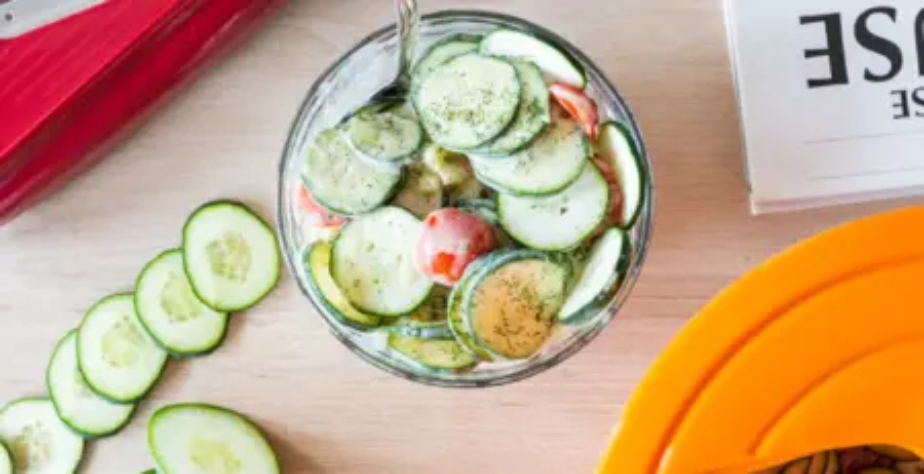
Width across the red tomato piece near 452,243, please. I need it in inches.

1.2 in

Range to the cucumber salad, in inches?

32.1 in

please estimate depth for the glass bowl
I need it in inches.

33.1 in

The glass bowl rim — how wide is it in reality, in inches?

6.0 in

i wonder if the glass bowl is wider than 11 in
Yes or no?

No

